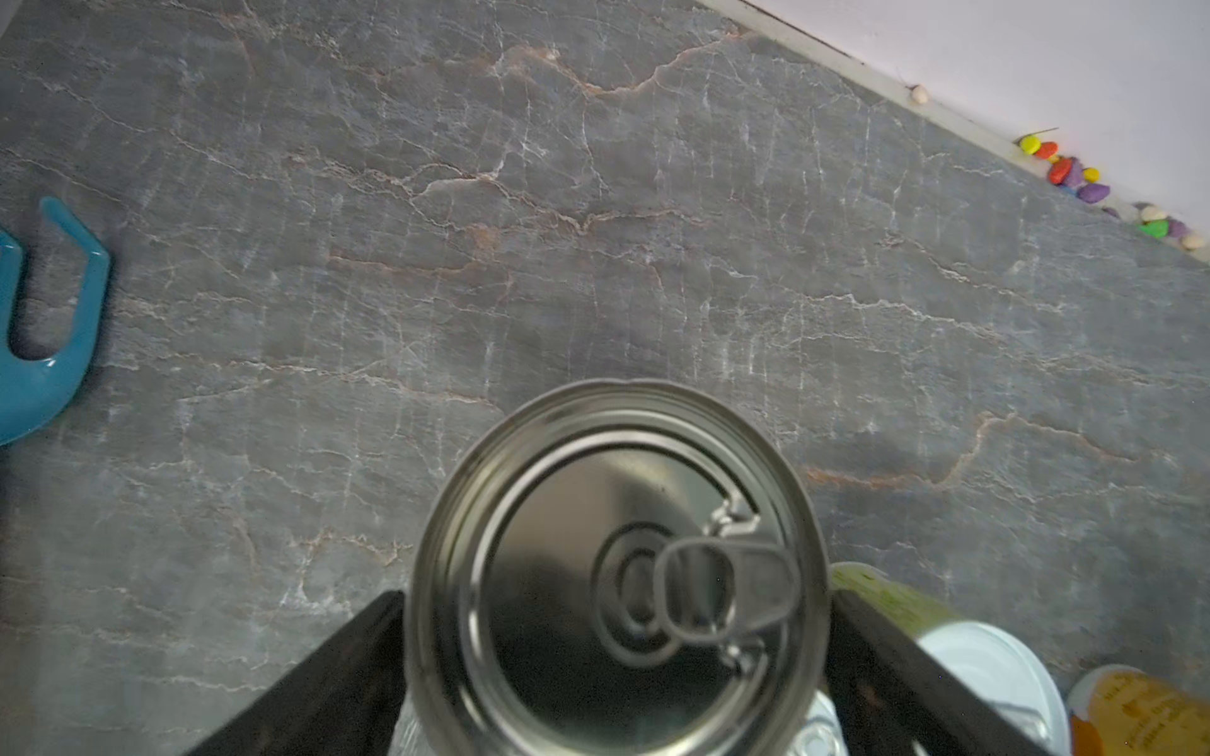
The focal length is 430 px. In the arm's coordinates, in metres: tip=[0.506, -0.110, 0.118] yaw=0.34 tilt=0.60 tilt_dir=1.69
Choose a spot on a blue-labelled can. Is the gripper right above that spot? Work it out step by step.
Blue-labelled can: at (615, 576)
Spot straight below the gripper: (611, 612)
Gap right in the picture ~ -0.001 m
Gap up in the picture ~ 0.010 m
Picture right, in the arm's axes = (cos(yaw), sin(yaw)) = (cos(0.34), sin(0.34)) = (0.943, 0.333)
Picture up, in the arm's axes = (-sin(yaw), cos(yaw)) = (-0.333, 0.943)
Move = gap right * picture right + gap up * picture up = -0.001 * (0.943, 0.333) + 0.010 * (-0.333, 0.943) = (-0.004, 0.009) m
Goal = tip + move = (0.506, -0.110) + (-0.004, 0.009) = (0.502, -0.101) m
Distance to move = sqrt((-0.004)**2 + 0.009**2) = 0.010 m
Lined up (within 0.02 m)? 0.010 < 0.02, so yes
